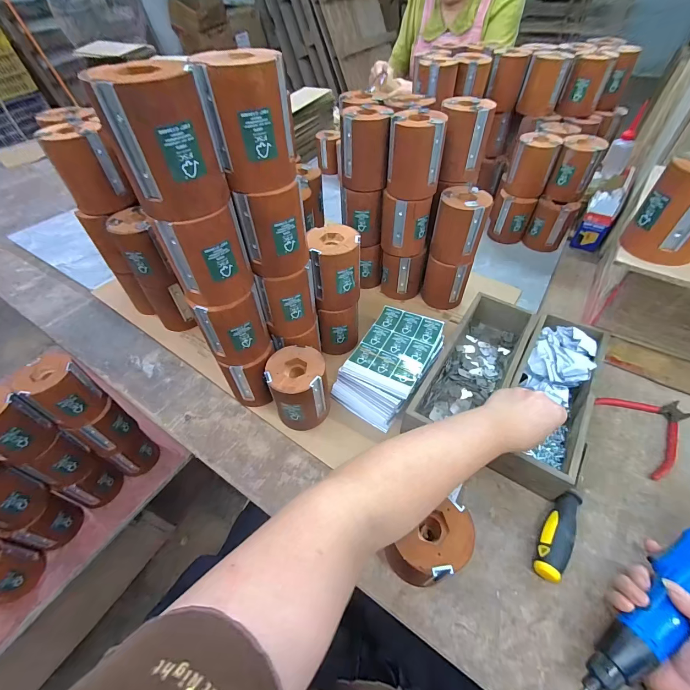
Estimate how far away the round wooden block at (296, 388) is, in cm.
47.1
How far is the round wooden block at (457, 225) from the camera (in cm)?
54.8
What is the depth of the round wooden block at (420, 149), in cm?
49.2
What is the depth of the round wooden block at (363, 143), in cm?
52.4
